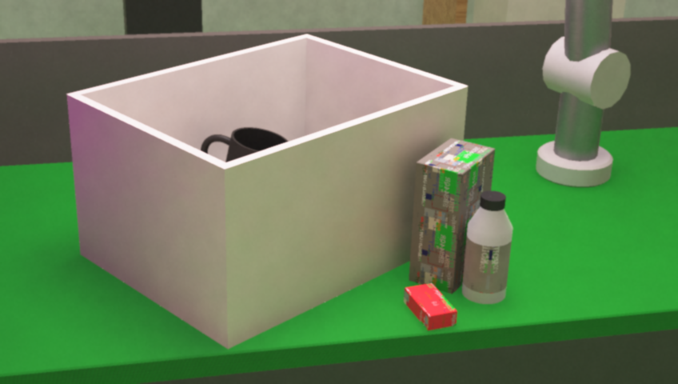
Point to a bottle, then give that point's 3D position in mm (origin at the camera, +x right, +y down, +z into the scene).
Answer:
[488,250], at (177, 70, 1254)

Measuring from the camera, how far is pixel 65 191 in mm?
1542

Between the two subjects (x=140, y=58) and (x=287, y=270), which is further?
(x=140, y=58)

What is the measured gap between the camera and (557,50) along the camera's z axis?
157.9 cm

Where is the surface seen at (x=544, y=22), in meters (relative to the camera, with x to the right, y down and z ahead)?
(0.367, -0.303, 1.881)

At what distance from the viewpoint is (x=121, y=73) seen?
1.740 m

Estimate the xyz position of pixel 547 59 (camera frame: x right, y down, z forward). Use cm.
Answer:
(31.4, -19.9, 158.8)

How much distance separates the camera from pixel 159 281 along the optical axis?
124.5cm

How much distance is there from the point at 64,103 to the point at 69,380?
2.333 ft

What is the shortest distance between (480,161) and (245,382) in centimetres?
94.6

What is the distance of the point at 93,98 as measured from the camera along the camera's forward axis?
4.245ft

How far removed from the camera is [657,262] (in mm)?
1394

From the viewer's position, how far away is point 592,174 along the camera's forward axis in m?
1.595

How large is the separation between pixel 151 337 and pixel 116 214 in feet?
0.550

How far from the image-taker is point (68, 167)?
1.620m

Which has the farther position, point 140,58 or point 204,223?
point 140,58

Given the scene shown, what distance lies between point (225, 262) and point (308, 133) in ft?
1.577

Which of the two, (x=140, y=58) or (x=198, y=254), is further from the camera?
(x=140, y=58)
